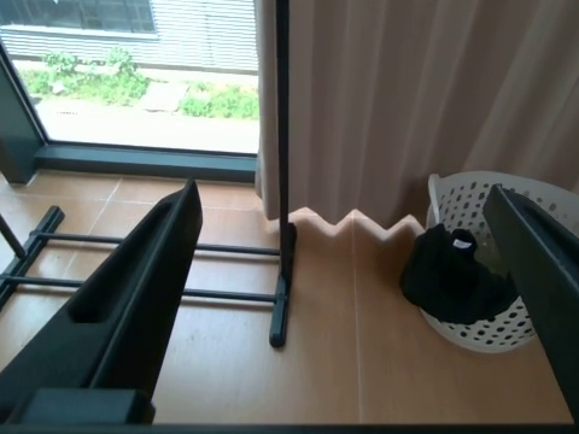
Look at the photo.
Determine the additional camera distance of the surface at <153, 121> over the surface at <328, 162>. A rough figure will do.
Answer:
The surface at <153, 121> sits 16 inches further back.
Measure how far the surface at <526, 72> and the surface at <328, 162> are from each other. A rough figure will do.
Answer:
approx 20 inches
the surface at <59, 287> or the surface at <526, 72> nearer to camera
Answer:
Pretty sure it's the surface at <526, 72>.
